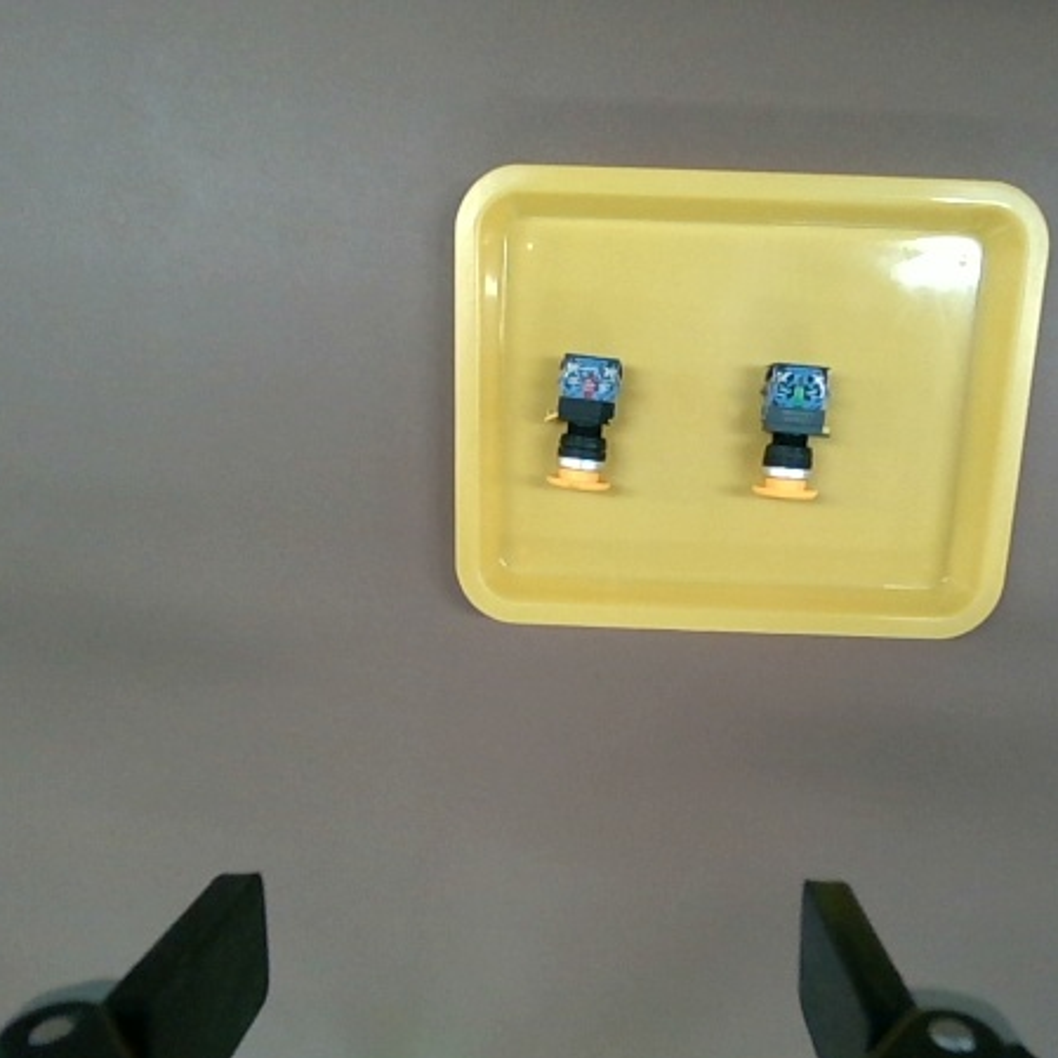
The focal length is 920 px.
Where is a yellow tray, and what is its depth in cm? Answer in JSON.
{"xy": [693, 276], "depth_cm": 54.0}
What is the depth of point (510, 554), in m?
0.580
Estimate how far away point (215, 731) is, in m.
0.611
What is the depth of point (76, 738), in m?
0.614
